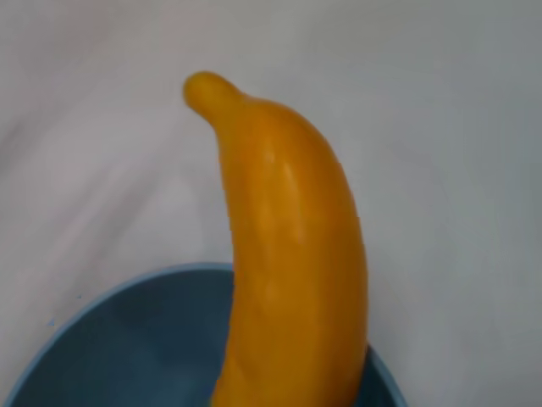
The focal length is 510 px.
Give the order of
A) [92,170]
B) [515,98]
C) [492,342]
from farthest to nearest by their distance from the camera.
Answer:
1. [92,170]
2. [515,98]
3. [492,342]

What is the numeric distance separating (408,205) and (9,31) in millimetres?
355

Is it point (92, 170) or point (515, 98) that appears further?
point (92, 170)

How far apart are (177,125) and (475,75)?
17.9 cm

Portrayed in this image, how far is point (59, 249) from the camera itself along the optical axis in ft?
1.005

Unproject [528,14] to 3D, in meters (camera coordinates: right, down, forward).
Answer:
(0.143, -0.108, 0.294)

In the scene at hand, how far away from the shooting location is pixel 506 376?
21.5 cm

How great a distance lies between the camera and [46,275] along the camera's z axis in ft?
0.987

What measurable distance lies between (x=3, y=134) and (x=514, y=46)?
1.103ft

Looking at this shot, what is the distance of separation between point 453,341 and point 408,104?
0.131 metres

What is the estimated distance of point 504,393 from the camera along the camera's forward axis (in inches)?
8.37

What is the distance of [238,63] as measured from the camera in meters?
0.338

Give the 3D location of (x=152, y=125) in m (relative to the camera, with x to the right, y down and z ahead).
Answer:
(-0.080, -0.051, 0.332)

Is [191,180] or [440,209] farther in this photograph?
[191,180]

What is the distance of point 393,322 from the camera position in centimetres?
23.6

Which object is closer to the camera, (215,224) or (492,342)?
(492,342)

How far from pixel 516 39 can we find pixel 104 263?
0.263 meters

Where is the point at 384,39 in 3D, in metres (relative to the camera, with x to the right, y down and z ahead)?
(0.066, -0.101, 0.314)

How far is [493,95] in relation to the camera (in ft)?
0.906

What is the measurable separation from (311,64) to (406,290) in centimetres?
15.6

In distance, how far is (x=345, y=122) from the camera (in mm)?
294

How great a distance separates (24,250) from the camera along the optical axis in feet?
1.030

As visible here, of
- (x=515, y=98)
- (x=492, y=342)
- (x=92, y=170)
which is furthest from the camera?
(x=92, y=170)
